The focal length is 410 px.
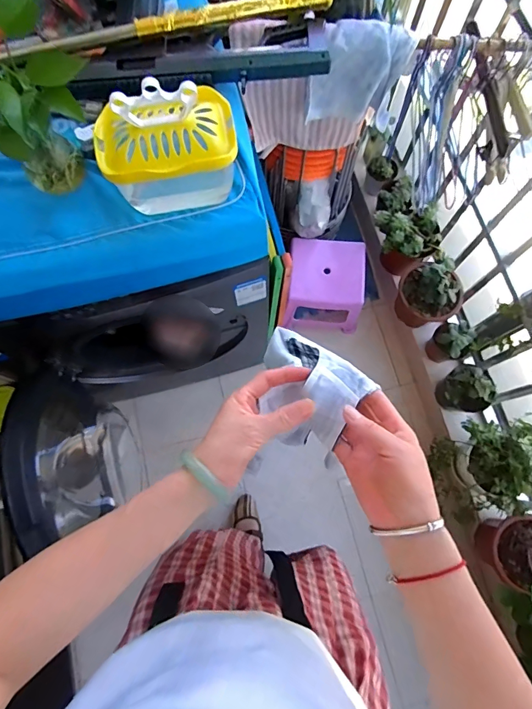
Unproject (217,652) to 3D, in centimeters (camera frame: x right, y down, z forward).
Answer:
(-4.5, 28.1, 38.5)

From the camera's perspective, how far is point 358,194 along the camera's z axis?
1.449 metres

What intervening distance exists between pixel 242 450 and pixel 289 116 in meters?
0.812

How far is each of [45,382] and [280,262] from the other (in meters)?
0.534

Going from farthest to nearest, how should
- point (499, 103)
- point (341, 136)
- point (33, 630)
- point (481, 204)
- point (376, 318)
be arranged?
1. point (376, 318)
2. point (481, 204)
3. point (341, 136)
4. point (499, 103)
5. point (33, 630)

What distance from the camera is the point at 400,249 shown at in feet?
4.016

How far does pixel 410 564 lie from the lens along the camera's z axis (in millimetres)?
342

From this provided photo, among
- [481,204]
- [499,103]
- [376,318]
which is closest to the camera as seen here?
[499,103]

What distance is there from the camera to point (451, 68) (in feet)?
2.558

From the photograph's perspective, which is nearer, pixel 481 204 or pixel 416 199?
pixel 481 204

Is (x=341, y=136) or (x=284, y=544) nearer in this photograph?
(x=341, y=136)

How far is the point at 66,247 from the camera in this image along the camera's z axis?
1.970 feet

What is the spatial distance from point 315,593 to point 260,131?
3.014 feet

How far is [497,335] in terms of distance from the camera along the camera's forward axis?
3.690 feet

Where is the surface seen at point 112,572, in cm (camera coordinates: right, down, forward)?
(-13.1, 18.6, 34.7)

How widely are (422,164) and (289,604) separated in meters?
1.196

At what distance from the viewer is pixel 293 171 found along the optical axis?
1.102 meters

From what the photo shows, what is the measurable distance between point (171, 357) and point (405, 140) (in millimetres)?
1066

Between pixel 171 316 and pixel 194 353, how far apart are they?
4.87 inches

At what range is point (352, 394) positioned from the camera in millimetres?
405

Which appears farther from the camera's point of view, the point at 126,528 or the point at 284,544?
the point at 284,544

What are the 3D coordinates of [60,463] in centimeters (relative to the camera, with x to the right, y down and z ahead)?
(-39.7, 21.0, 78.9)

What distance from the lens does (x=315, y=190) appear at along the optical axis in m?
1.138
